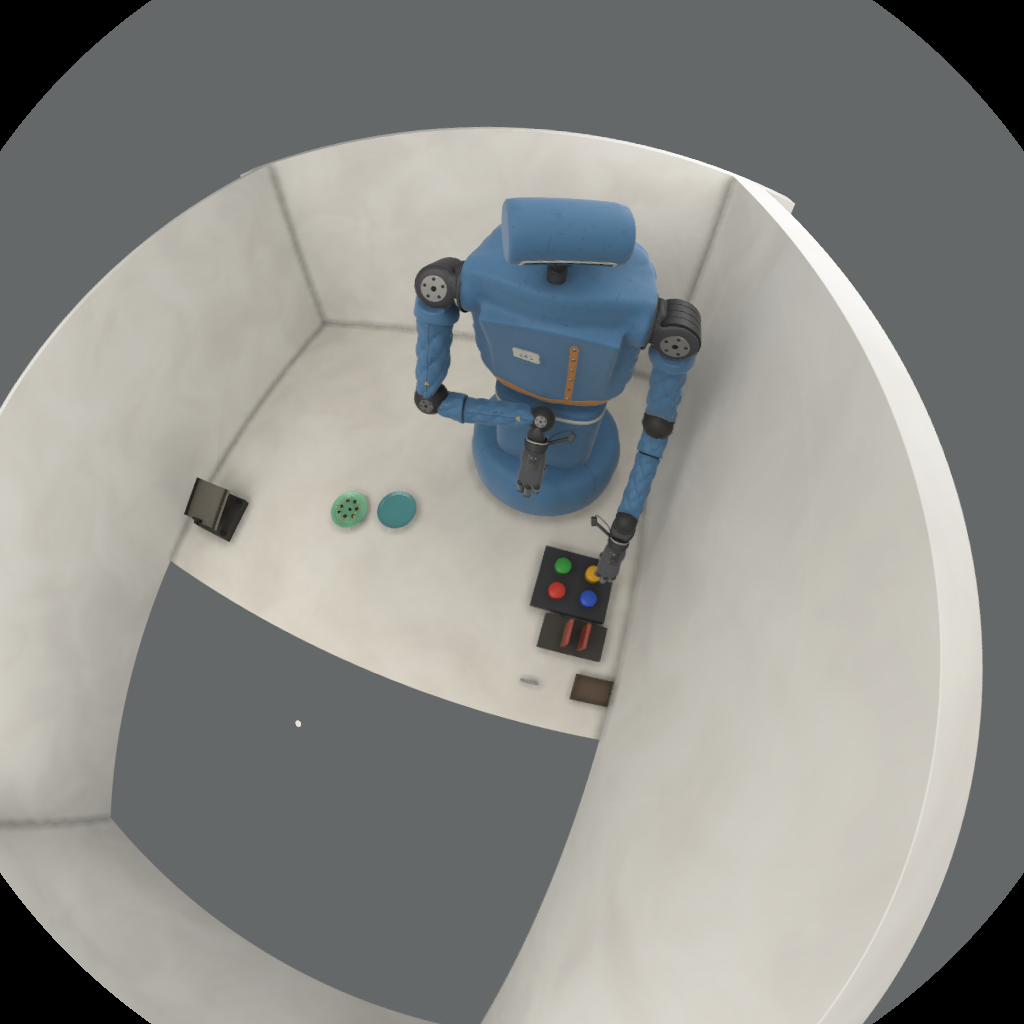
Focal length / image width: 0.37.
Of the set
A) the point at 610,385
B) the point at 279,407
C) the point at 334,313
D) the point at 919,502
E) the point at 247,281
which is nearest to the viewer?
the point at 919,502

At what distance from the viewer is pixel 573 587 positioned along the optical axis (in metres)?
1.259

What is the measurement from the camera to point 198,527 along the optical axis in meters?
1.356

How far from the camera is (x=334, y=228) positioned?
4.422 ft

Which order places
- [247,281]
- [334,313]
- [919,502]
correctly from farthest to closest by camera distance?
[334,313] → [247,281] → [919,502]

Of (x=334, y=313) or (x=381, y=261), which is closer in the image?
(x=381, y=261)

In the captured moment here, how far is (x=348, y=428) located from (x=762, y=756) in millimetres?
1786

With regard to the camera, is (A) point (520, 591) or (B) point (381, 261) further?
(B) point (381, 261)

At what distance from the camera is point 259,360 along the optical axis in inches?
61.62

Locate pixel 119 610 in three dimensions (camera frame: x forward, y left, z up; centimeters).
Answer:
(96.8, 172.2, -43.2)

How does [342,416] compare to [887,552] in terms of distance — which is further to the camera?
[342,416]

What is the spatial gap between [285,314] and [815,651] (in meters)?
2.409

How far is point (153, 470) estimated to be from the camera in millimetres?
1099

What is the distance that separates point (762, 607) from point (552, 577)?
838 mm

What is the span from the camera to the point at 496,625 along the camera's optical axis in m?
1.232

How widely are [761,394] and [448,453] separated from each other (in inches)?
46.76

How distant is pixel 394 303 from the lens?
175.3cm

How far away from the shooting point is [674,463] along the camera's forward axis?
117.5 centimetres

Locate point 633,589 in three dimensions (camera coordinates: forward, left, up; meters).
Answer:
(1.290, -0.436, -0.278)

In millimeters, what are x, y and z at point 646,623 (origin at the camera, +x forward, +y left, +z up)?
(1030, -395, -328)

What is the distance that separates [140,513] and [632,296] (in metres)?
1.920

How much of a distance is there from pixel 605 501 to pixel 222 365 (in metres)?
1.867

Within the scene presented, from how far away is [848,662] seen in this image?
263 mm
